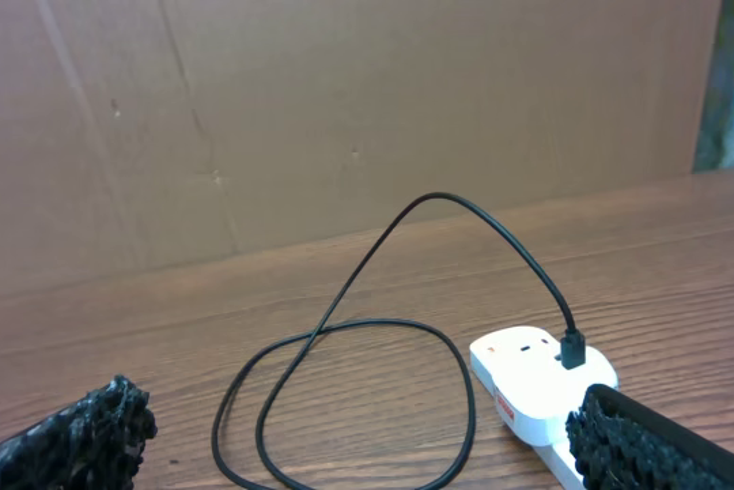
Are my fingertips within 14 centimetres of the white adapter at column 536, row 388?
No.
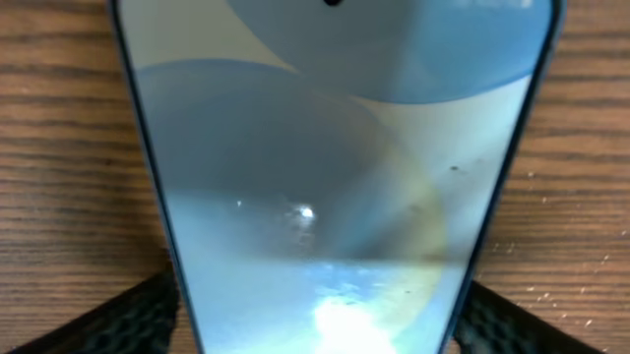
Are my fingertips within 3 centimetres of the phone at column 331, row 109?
No.
